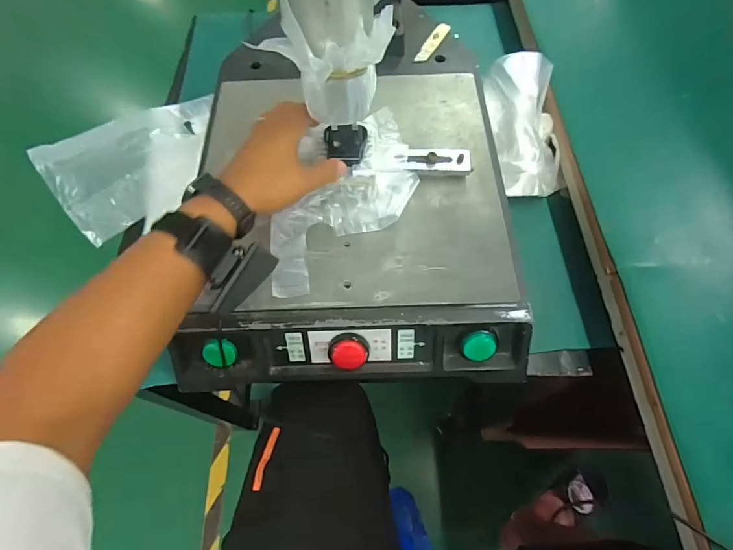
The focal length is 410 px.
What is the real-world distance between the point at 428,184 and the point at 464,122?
119 millimetres

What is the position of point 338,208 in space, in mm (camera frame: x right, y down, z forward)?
(-31, -73, 451)

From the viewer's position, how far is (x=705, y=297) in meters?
0.447

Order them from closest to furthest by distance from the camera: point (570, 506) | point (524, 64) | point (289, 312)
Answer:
point (289, 312) → point (524, 64) → point (570, 506)

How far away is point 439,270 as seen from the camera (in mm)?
437

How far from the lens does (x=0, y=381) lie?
0.249 meters

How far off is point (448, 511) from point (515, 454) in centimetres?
20.5

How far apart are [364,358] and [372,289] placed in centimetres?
7.4

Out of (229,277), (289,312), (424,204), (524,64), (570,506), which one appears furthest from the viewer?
(570,506)

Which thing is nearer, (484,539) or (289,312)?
(289,312)

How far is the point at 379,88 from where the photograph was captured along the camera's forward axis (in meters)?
0.567

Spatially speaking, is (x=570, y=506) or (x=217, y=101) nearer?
(x=217, y=101)

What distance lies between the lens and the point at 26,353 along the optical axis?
0.262m

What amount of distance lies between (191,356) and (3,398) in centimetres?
20.6

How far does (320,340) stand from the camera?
44.2cm

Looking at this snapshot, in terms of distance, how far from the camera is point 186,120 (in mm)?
625

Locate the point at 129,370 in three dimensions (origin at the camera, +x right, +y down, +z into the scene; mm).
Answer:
(-176, 71, 303)

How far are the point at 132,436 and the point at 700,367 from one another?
2.438 feet

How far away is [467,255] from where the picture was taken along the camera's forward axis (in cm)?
44.2

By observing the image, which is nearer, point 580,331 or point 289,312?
point 289,312

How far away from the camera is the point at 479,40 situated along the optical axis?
85.1 centimetres

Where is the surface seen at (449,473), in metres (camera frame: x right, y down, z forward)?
(0.197, 0.472, 0.972)

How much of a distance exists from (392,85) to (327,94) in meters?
0.256
